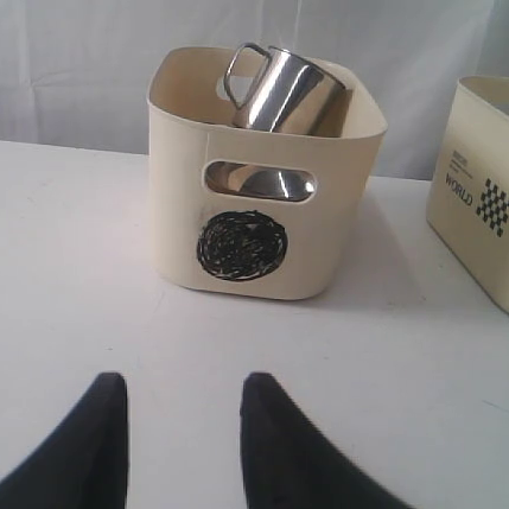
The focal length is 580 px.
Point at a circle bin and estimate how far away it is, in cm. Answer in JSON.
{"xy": [222, 242], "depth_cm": 43.7}
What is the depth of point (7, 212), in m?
0.568
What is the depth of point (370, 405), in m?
0.380
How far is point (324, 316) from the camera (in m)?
0.464
